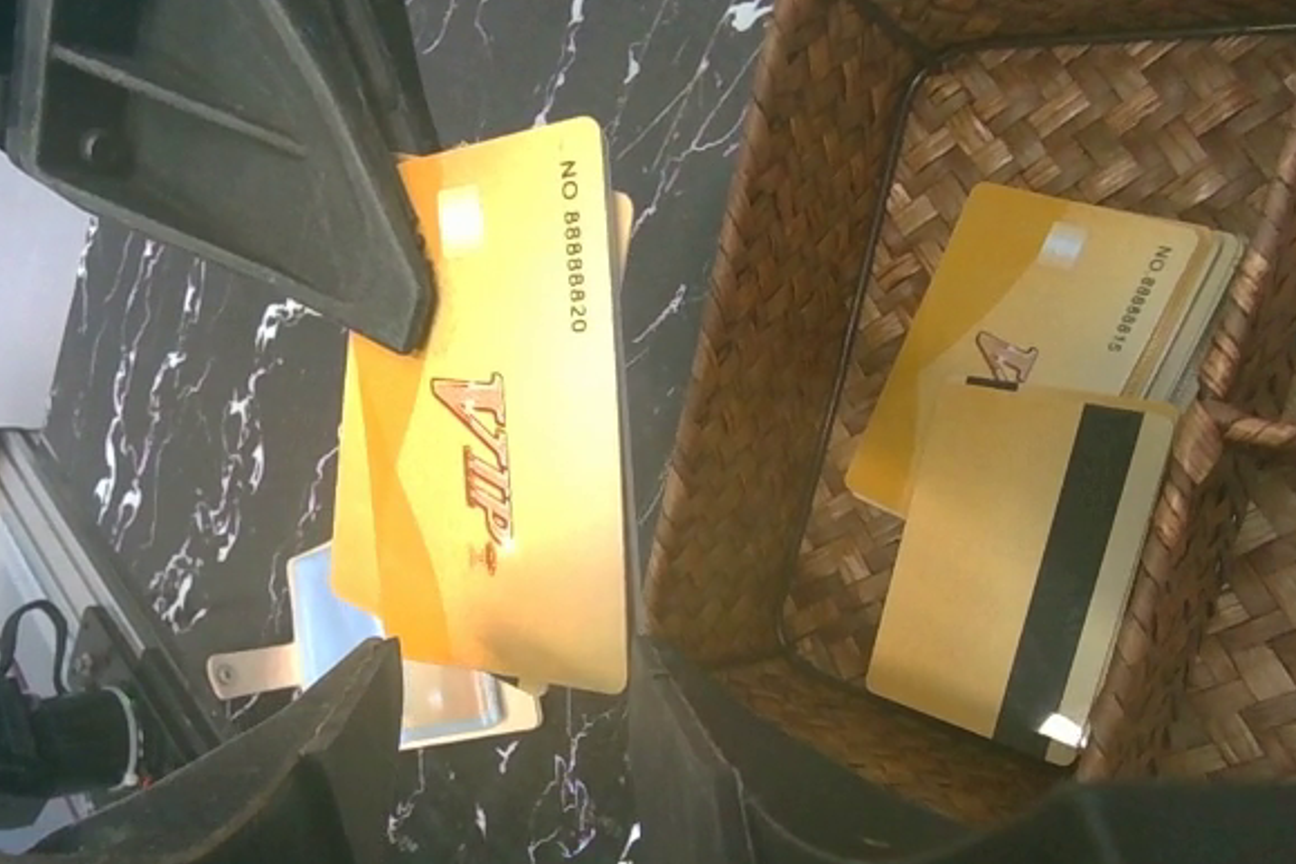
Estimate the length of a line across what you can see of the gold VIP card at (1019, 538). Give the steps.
Real size ≈ 8.7 cm
Opposite edges: (966, 727), (1062, 390)
Apparent size = sqrt((1062 - 966)^2 + (727 - 390)^2) = 350 px
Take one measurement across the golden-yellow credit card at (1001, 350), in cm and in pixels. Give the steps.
Real size ≈ 4.8 cm
Opposite edges: (916, 312), (1091, 391)
Apparent size = sqrt((1091 - 916)^2 + (391 - 312)^2) = 192 px
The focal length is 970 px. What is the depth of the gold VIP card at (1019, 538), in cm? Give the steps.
Distance from the camera = focal length * real size / apparent size = 970 * 8.7 / 350 = 24.1 cm
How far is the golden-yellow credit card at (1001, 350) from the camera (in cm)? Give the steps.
Distance from the camera = focal length * real size / apparent size = 970 * 4.8 / 192 = 24.2 cm
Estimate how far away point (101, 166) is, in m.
0.177
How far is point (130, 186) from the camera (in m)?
0.179
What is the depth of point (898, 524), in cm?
28.5
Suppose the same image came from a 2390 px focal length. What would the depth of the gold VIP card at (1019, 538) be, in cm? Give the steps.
Distance from the camera = focal length * real size / apparent size = 2390 * 8.7 / 350 = 59.4 cm
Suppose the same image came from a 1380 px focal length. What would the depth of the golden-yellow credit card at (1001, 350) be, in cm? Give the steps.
Distance from the camera = focal length * real size / apparent size = 1380 * 4.8 / 192 = 34.5 cm
